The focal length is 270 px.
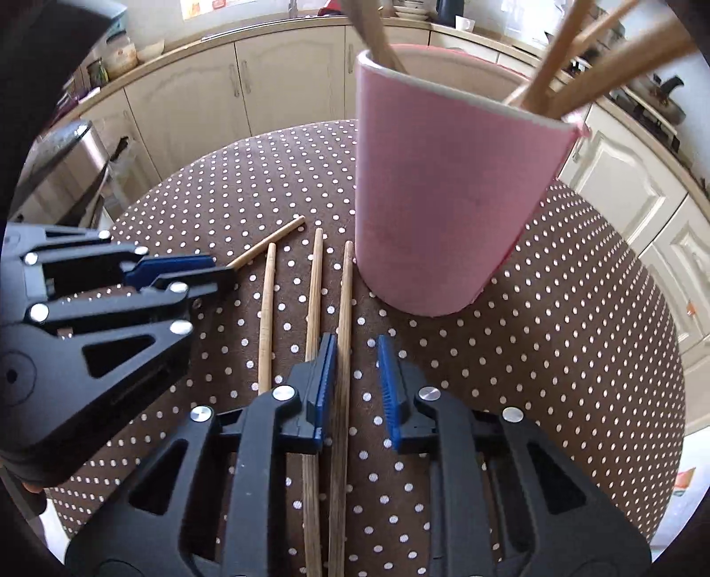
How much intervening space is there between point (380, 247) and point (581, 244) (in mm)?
189

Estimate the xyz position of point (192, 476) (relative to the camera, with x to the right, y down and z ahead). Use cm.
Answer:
(-3.8, 4.7, 4.2)

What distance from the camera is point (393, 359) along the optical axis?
4.00 inches

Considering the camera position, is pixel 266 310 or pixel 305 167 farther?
pixel 305 167

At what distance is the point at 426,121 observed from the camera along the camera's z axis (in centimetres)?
6.0

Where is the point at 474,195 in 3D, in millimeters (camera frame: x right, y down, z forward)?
(34, -23, 72)

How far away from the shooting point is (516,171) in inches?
2.46

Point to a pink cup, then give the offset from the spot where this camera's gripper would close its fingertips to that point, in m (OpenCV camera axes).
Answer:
(443, 199), offset (0.025, -0.059, -0.053)

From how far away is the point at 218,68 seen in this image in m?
0.650

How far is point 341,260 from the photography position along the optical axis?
0.508 ft

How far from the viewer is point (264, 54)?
69.1 centimetres

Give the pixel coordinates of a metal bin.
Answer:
[75, 177]

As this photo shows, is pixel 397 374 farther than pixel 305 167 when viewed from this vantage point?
No

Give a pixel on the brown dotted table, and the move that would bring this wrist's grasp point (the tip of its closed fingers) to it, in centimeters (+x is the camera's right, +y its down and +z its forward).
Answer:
[554,333], offset (11.8, -0.1, 0.1)

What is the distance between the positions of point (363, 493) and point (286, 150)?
253 millimetres

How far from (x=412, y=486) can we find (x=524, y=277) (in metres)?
0.137

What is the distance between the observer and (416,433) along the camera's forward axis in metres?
0.068

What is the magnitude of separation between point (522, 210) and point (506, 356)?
0.273 ft

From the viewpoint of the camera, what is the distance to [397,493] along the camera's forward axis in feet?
0.289

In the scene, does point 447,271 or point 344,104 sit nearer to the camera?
point 447,271
